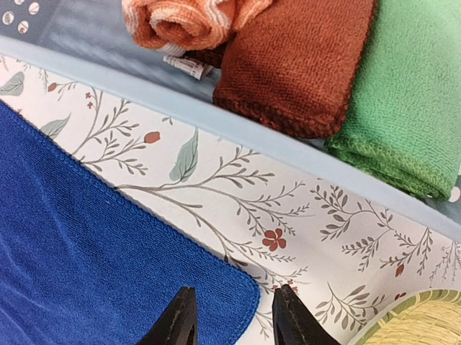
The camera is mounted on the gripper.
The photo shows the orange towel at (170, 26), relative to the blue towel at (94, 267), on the right.
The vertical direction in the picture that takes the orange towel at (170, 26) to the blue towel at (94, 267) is down.
